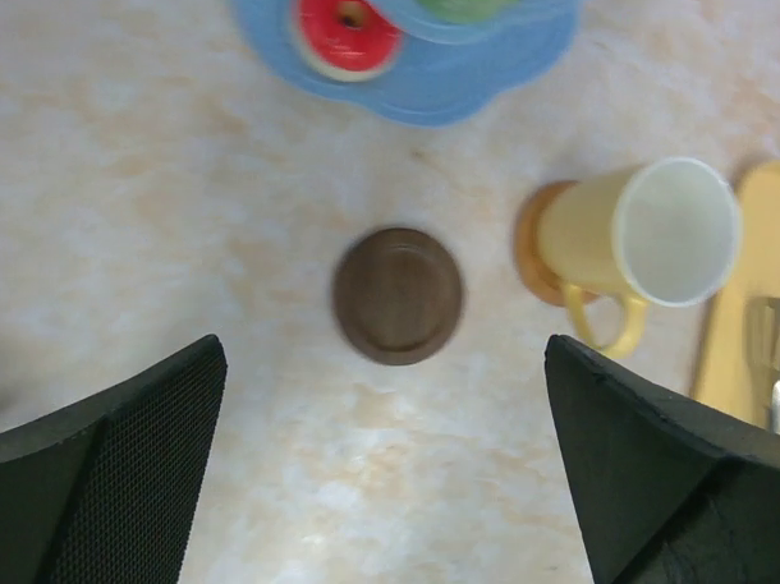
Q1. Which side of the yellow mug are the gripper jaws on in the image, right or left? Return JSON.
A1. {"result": "left"}

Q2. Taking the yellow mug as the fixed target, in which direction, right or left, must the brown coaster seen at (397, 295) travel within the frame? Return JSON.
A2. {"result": "right"}

